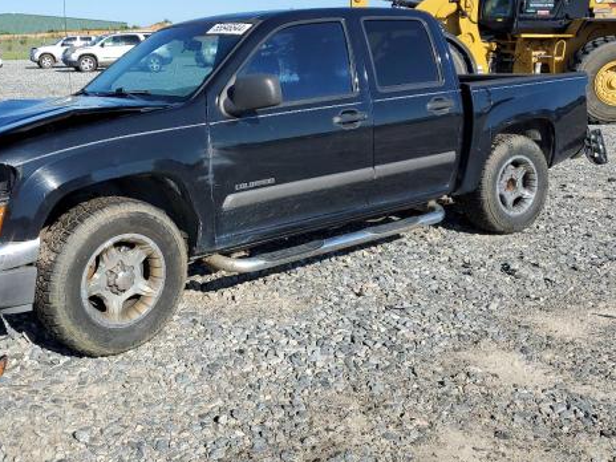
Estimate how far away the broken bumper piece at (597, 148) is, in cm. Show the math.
Edge pixels: (593, 128), (597, 165)
Actual size ~ 35.0 cm
Apparent size = sqrt((597 - 593)**2 + (165 - 128)**2) = 37 px
Focal length ~ 700 px
Distance = focal length * actual size / apparent size = 700 * 35.0 / 37 = 662.2 cm
